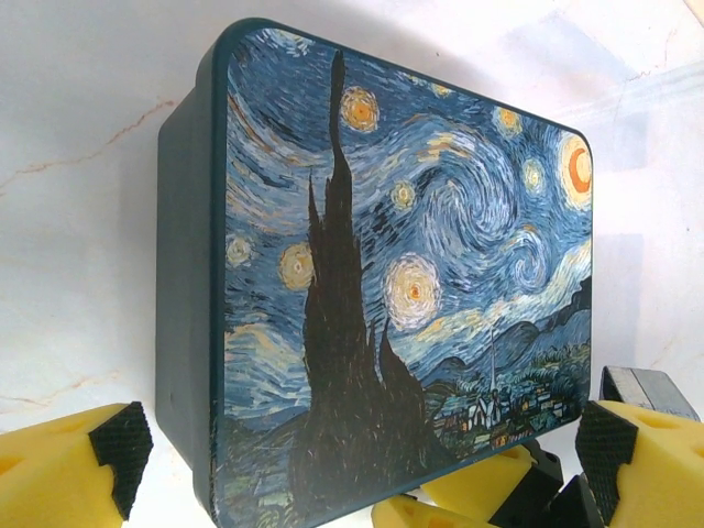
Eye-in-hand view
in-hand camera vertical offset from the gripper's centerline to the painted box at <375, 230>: up 26 mm
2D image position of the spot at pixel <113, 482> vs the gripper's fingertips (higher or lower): lower
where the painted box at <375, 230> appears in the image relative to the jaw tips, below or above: above
